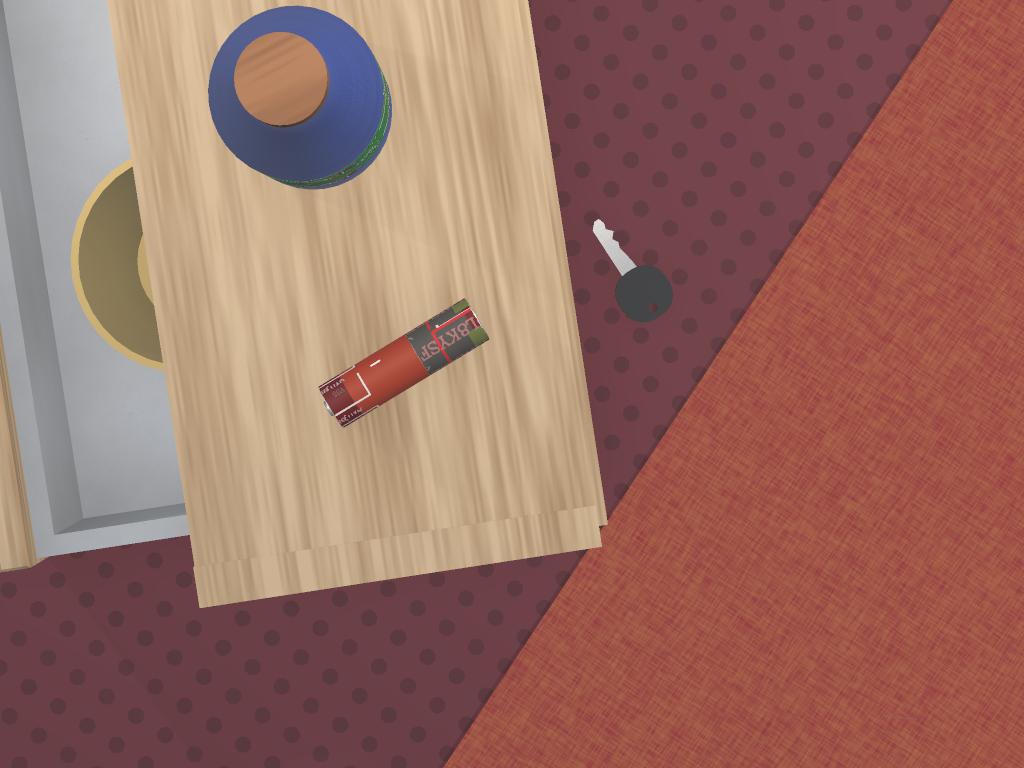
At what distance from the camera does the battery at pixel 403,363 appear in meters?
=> 1.49 meters
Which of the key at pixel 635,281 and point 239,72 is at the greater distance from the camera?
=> The key at pixel 635,281
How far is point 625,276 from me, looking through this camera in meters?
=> 1.84 meters
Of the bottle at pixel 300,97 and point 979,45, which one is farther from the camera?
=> Point 979,45
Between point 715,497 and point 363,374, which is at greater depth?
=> Point 715,497
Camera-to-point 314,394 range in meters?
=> 1.51 meters
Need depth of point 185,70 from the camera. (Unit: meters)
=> 1.51 meters
